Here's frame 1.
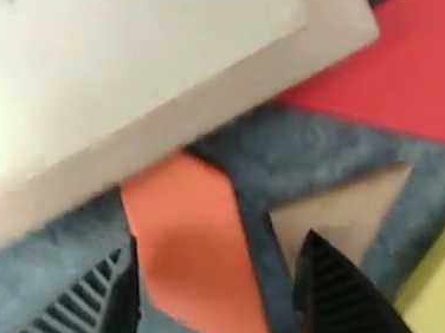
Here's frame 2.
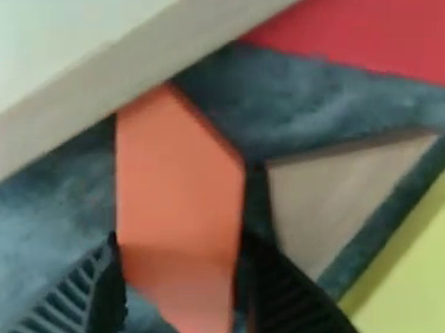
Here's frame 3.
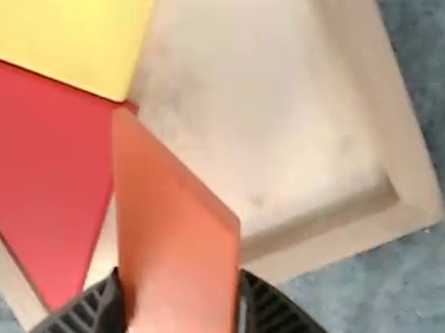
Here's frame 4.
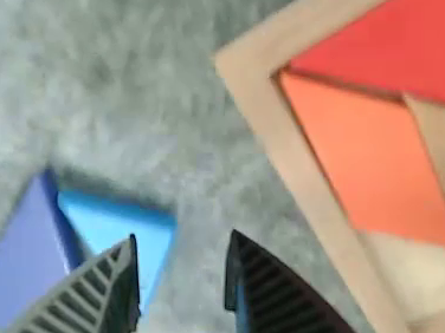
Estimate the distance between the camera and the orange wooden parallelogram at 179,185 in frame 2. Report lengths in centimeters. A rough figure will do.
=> 10cm
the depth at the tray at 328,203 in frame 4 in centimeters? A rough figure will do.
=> 15cm
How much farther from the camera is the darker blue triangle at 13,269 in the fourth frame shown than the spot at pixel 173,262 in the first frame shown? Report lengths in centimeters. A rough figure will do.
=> 3cm
